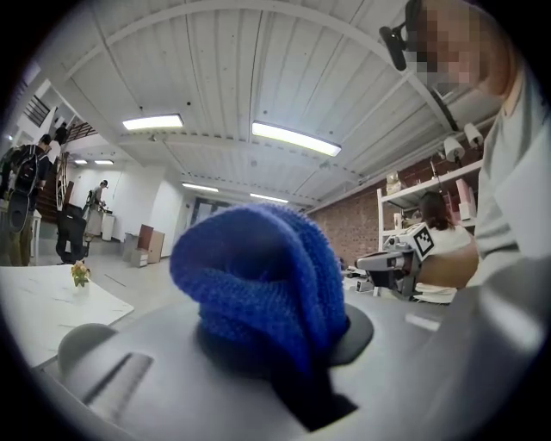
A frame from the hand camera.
Prompt: distance from camera to the spot at pixel 368,229? (in centimetres) Round it. Return JSON.
Response: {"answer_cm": 224}

Prompt: Camera-to-spot at pixel 356,224 range? (in centimetres) Round it. Return JSON.
Response: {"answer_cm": 257}

Prompt: Figure out whether the spot at pixel 395,190 or the spot at pixel 337,121 is nearer the camera. Return JSON.
Response: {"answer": "spot at pixel 395,190"}

Prompt: Which is further off, the spot at pixel 201,172 or the spot at pixel 242,118? Return JSON.
Response: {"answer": "spot at pixel 201,172"}

Prompt: Based on this photo, what's the distance between the spot at pixel 368,229 and the spot at pixel 395,190? (in centimetres) Round it. Return JSON.
Response: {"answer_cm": 121}

Prompt: What's the depth of the spot at pixel 363,127 in this frame? (in centimetres) Round it. Return JSON.
Response: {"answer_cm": 146}

